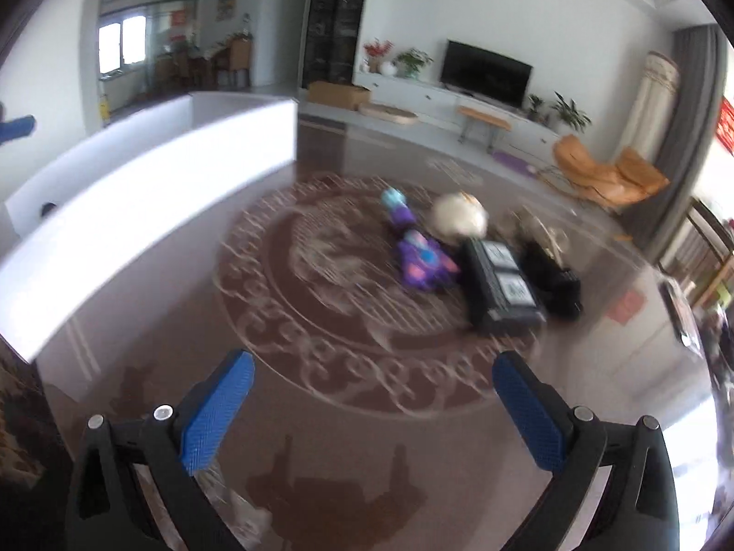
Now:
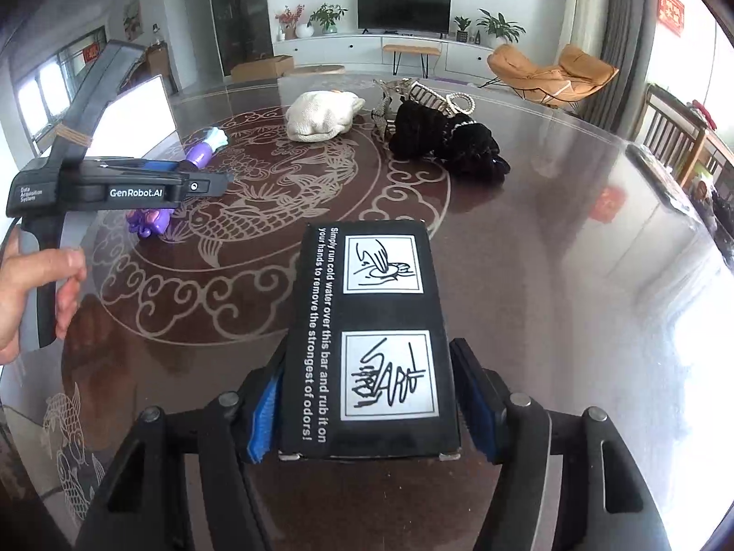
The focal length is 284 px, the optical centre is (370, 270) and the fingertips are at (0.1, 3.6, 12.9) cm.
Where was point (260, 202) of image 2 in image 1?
[416, 297]
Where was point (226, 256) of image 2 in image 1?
[396, 343]
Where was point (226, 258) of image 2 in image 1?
[397, 345]
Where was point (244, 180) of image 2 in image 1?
[394, 265]
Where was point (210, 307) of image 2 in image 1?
[387, 384]
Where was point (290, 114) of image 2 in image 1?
[439, 215]
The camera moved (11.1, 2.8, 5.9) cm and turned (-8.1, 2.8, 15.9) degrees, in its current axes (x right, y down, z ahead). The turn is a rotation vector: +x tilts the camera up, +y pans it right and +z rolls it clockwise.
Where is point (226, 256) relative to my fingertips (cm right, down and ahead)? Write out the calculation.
Same point in image 1: (396, 343)
Lens distortion: too large to triangulate
Depth: about 16.3 cm
Right of the camera: about -9.1 cm
Down from the camera: about -0.8 cm
From the fingertips = (right, down, depth) - fingertips = (-9.1, -0.8, 16.3) - (0.1, 3.6, 12.9) = (-9.2, -4.4, 3.4) cm
Between the fingers? no
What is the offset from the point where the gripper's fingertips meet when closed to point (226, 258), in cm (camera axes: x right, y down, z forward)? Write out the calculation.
Same point in image 1: (397, 345)
Lens distortion: too large to triangulate
Depth: about 16.2 cm
Right of the camera: about -9.0 cm
Down from the camera: about -0.7 cm
From the fingertips = (right, down, depth) - fingertips = (-9.0, -0.7, 16.2) - (0.1, 3.6, 12.9) = (-9.1, -4.3, 3.3) cm
Between the fingers? no
